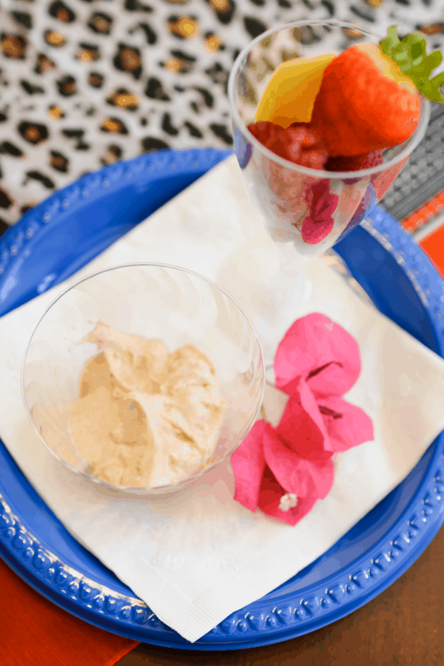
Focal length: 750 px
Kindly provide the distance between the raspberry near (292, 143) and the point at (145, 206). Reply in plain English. roughly 111 mm
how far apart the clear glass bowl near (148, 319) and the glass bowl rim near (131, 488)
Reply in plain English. ~76 mm
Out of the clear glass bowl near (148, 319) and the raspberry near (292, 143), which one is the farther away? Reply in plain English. The clear glass bowl is the more distant one.
